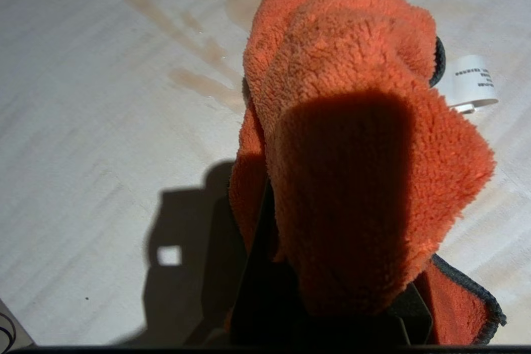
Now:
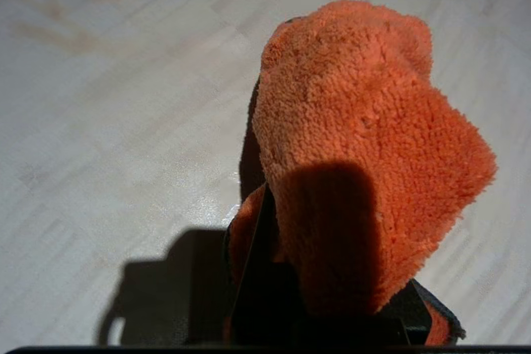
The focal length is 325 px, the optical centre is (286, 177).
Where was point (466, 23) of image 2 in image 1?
out of view
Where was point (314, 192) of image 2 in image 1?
on the gripper
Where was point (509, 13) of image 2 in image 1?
out of view
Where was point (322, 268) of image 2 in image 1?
on the gripper
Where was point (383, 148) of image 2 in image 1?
moved
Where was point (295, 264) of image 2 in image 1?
on the gripper
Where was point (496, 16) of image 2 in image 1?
out of view
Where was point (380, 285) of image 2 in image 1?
on the gripper
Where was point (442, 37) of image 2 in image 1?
out of view
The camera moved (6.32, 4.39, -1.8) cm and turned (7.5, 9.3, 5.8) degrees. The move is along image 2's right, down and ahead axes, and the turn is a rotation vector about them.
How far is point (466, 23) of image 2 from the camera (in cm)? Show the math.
In image 1: out of view, so can't triangulate
Estimated depth: about 16.3 cm
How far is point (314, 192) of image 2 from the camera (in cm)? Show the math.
In image 1: it moves with the camera, so can't triangulate
Estimated depth: about 6.2 cm
